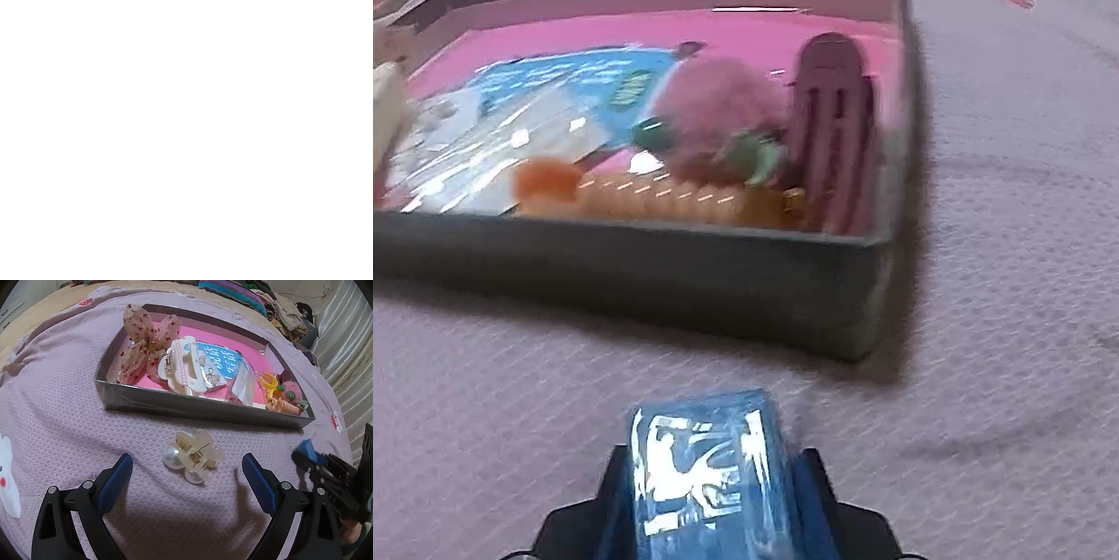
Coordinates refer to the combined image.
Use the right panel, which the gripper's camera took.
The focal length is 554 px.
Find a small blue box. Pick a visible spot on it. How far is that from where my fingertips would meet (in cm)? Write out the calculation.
Where the fingertips would meet: pixel (720, 481), depth ≈ 12.9 cm
Small blue box: pixel (710, 503), depth ≈ 10.0 cm
Ahead = object depth - fingertip depth = 10.0 - 12.9 = -2.9 cm
Right of the fingertips ≈ -0.2 cm
Down from the fingertips ≈ -0.4 cm
Total distance = √(ahead² + right² + down²) = √((-2.9)² + (-0.2)² + (-0.4)²) = 2.9 cm
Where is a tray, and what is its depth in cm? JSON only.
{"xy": [576, 269], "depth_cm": 13.6}
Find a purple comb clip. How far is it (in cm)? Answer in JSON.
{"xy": [832, 134], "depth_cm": 16.6}
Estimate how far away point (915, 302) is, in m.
0.141
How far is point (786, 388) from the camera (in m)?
0.130
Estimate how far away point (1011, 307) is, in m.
0.135
